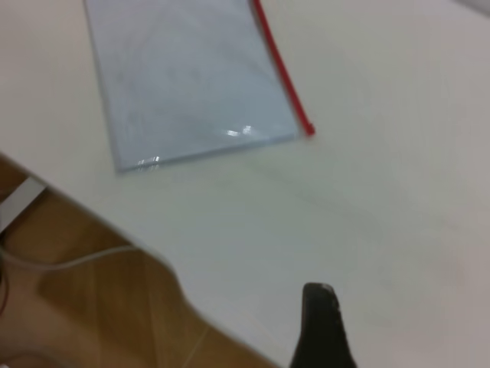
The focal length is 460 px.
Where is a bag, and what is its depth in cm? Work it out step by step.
Pixel: (184, 84)
Edge pixels: (100, 87), (278, 52)
Size in pixels = √((278 − 100)² + (87 − 52)²) = 181 px
Actual size ≈ 23.3 cm
Depth = focal length × actual size ÷ size in pixels = 460 × 23.3 ÷ 181 = 59.2 cm
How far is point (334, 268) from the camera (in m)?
0.490
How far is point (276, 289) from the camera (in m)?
0.473
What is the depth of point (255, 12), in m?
0.651
